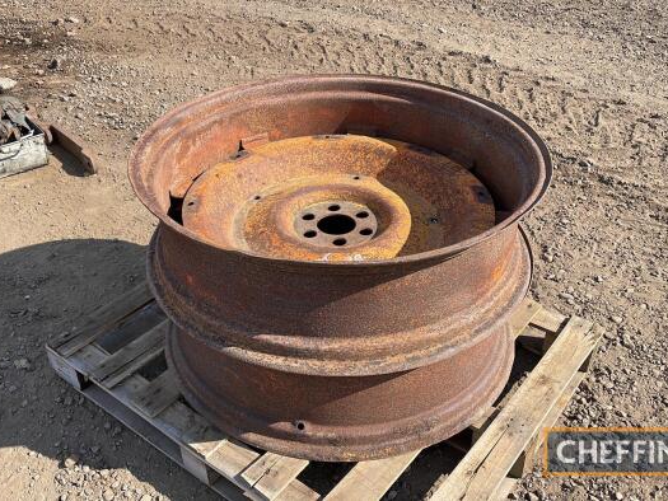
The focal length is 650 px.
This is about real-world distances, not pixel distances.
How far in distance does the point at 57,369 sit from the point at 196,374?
95 centimetres

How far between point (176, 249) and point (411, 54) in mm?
5058

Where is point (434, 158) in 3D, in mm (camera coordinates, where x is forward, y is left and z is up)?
(3549, -542, 499)

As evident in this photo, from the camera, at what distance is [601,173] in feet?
17.7

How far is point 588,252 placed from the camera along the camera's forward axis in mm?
4650

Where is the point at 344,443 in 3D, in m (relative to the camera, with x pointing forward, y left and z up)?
(2.88, -0.04, -0.85)

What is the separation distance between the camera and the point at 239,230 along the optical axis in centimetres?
317

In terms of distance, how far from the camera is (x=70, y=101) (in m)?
6.25

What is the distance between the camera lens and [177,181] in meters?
3.31

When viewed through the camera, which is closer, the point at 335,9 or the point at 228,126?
the point at 228,126

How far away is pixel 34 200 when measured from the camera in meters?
5.06

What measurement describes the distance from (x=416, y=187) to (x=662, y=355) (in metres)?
1.78

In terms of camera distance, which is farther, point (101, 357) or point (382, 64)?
point (382, 64)

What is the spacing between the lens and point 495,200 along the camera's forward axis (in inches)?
133

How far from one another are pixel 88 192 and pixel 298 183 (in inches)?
96.3

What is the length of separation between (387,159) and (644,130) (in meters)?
3.36

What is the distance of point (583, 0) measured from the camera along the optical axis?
8.30 meters

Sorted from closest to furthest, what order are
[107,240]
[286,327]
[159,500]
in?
[286,327] → [159,500] → [107,240]

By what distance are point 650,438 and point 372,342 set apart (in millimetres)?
1820

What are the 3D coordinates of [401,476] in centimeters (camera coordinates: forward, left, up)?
(323, -33, -111)

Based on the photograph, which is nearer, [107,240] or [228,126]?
[228,126]

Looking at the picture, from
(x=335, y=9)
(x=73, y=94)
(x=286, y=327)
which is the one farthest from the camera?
(x=335, y=9)

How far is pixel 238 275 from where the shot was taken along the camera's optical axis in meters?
2.49
